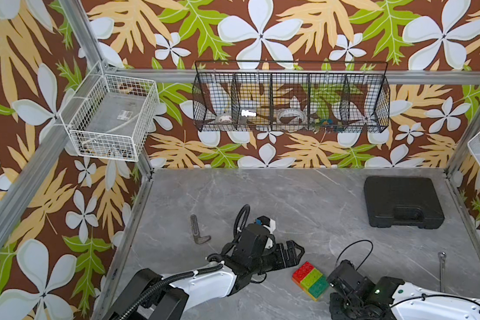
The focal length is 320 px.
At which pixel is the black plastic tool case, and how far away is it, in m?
(419, 204), 1.048 m
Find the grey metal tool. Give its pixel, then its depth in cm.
(198, 239), 102.6 cm
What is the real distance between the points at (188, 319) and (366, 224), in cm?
63.3
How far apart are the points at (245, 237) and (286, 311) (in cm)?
30.4
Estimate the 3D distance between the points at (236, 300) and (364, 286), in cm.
39.9
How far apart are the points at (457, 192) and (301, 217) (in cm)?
63.4
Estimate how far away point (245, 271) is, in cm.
70.6
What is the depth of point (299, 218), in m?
1.097
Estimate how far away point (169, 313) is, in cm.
45.9
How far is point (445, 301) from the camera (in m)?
0.531
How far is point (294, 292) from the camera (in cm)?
92.6
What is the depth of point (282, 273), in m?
0.958
